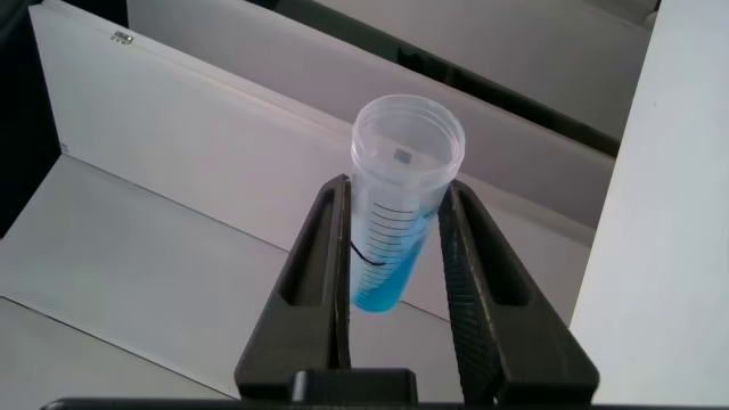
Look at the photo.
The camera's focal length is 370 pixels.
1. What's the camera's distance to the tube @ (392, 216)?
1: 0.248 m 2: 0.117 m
2: 0.117 m
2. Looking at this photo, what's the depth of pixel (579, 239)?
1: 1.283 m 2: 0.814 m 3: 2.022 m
2: 0.814 m
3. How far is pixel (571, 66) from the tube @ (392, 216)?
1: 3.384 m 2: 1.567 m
2: 1.567 m
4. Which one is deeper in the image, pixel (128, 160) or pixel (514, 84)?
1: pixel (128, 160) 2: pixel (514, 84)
2: pixel (514, 84)
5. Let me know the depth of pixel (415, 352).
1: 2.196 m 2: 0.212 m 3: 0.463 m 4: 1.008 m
4: 1.008 m
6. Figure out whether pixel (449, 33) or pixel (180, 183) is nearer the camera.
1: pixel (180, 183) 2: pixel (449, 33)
1: pixel (180, 183)
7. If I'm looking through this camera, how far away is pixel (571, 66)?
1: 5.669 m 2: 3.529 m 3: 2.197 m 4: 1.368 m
4: 1.368 m
